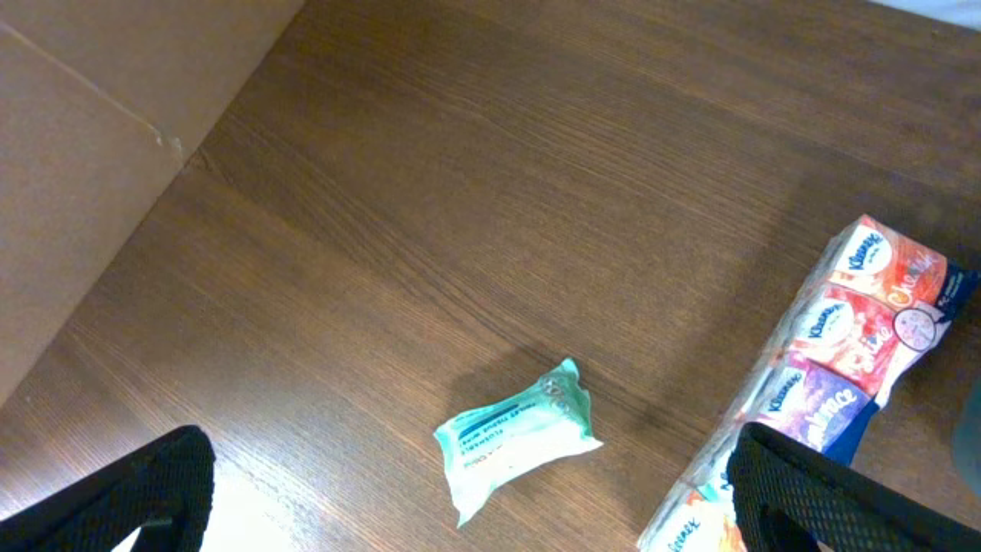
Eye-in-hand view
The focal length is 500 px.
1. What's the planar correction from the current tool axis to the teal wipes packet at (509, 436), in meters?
The gripper should go 0.013 m right and 0.178 m down.
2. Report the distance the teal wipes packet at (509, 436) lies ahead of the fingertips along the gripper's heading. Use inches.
Around 7.5 in to go.
